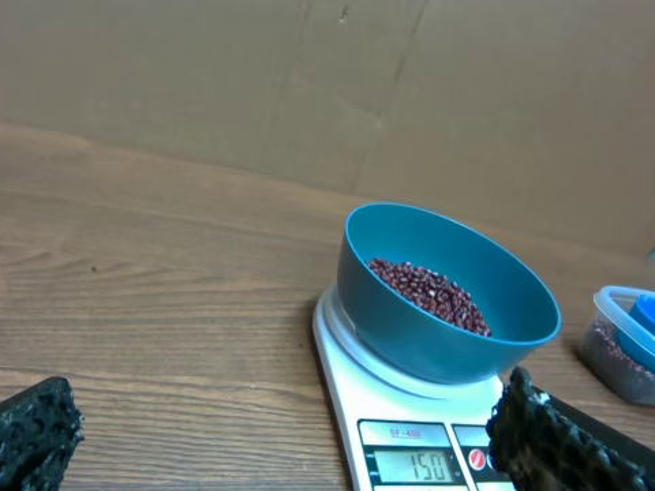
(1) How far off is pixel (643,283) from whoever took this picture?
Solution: Approximately 30.6 inches
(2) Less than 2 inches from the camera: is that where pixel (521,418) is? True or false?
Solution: False
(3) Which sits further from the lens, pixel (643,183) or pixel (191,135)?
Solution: Pixel (643,183)
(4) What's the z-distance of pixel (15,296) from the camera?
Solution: Approximately 11.8 inches
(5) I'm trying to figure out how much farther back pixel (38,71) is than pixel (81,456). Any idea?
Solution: Approximately 10.5 inches
